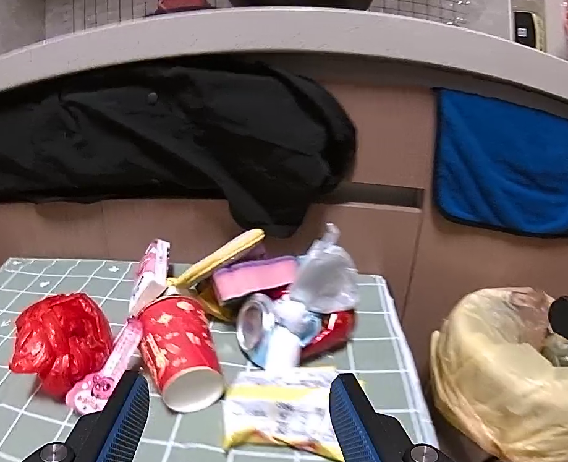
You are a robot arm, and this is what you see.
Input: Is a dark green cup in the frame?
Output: No.
